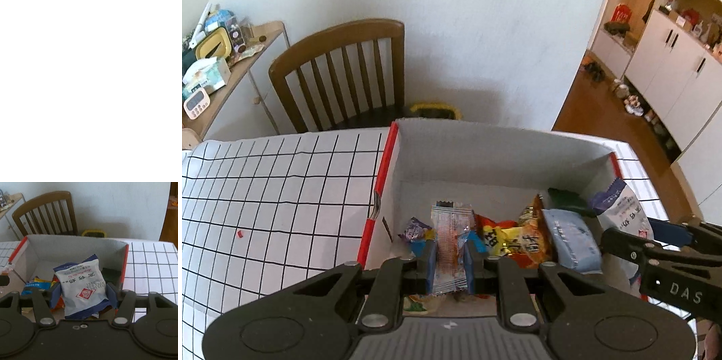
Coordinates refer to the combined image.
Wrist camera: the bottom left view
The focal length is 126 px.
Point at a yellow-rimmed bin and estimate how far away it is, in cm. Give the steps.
Pixel: (93, 233)
Edge pixels: (82, 232), (105, 233)
Apparent size = √((105 - 82)² + (233 - 232)²) = 23 px
Real size ≈ 22.2 cm
Depth = focal length · real size / apparent size = 126 · 22.2 / 23 = 121.6 cm
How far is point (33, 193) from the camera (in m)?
0.962
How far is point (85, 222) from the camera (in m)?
1.165
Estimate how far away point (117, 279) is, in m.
0.313
